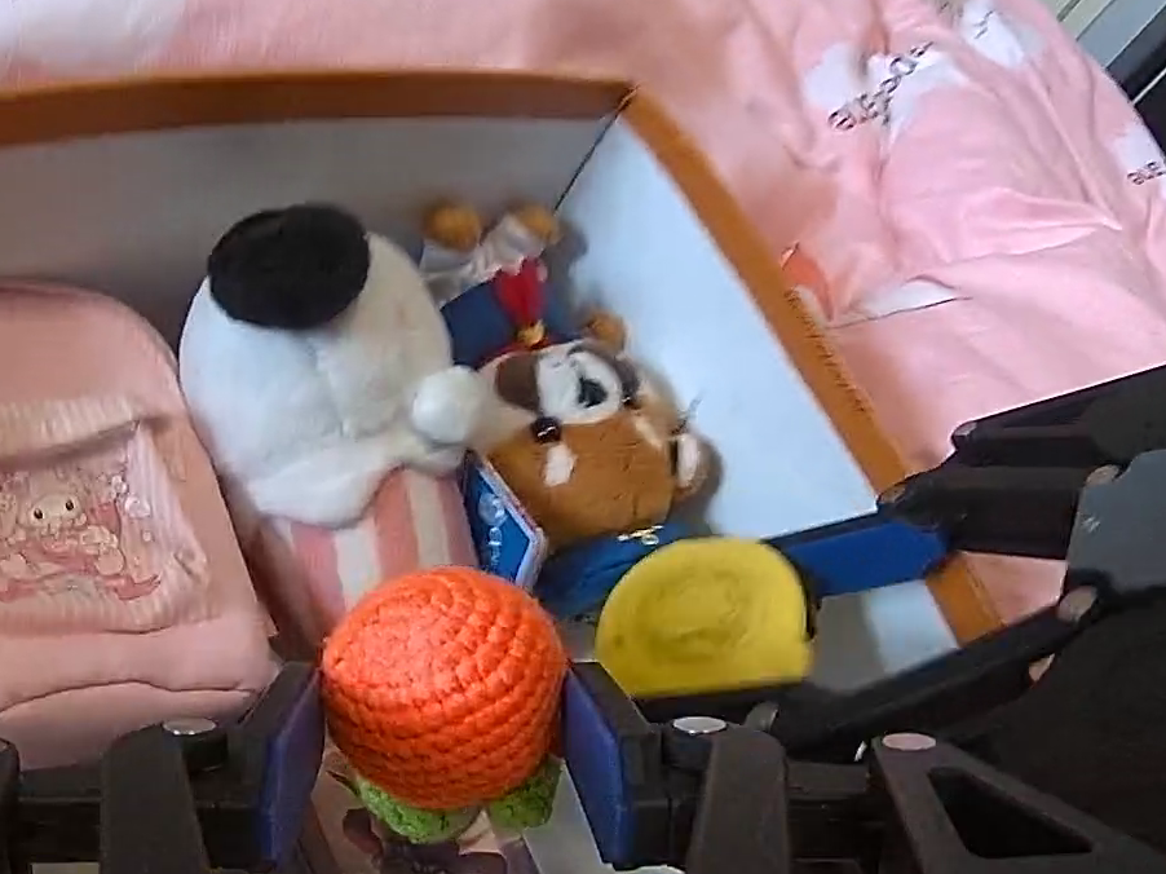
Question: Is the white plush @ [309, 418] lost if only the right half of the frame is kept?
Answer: yes

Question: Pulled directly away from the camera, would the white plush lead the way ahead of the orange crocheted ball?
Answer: yes

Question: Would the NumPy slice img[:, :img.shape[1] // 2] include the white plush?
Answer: yes

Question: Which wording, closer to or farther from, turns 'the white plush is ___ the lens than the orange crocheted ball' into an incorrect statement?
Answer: closer to

